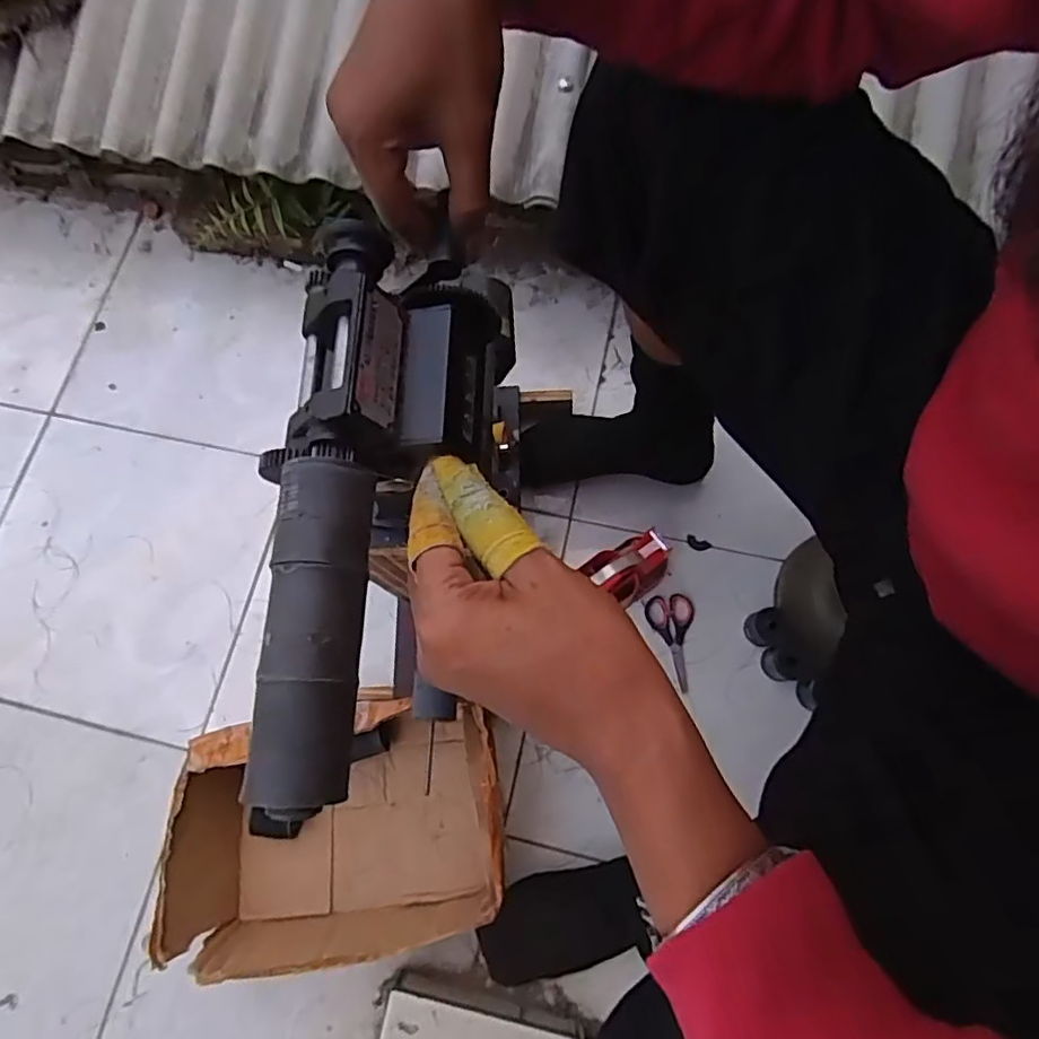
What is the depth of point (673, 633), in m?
0.81
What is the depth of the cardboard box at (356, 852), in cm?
69.8
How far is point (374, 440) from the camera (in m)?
0.27
